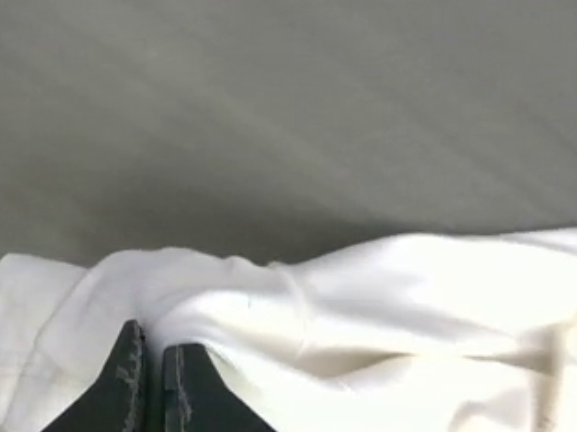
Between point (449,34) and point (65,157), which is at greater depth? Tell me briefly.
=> Looks like point (449,34).
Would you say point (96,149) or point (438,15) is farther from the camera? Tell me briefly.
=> Point (438,15) is farther.
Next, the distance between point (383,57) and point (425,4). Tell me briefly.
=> They're about 4.4 centimeters apart.
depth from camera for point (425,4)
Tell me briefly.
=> Approximately 45.7 centimeters.
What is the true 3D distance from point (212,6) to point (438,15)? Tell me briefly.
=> I get 14.8 centimeters.
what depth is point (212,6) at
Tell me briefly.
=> I'd say 39.2 centimeters.
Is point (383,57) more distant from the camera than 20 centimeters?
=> yes
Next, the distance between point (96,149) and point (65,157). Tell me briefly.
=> I'd say 1.7 centimeters.
